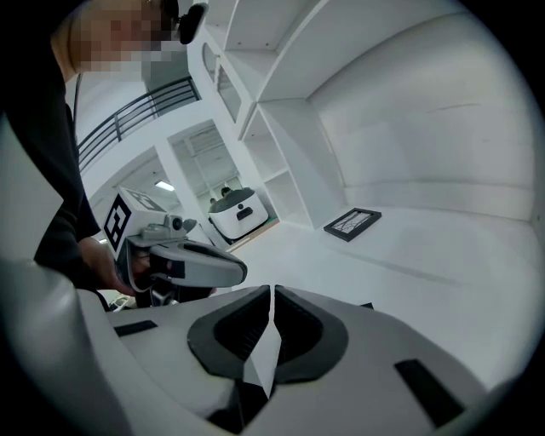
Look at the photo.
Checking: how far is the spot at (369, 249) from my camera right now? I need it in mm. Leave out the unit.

259

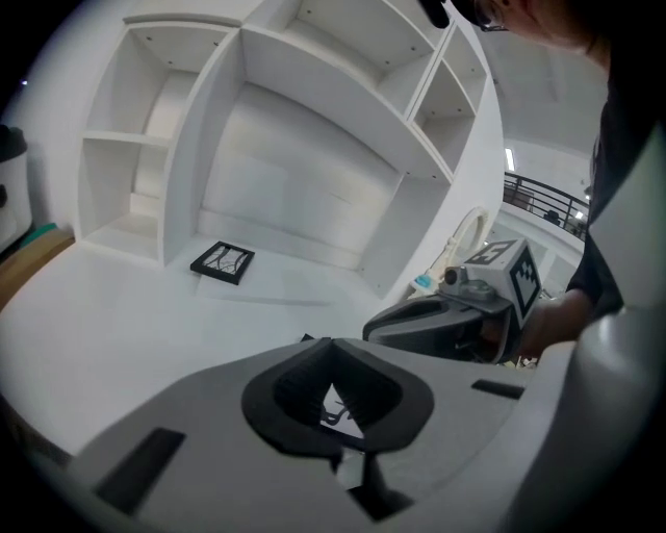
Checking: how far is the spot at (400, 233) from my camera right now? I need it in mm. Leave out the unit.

604

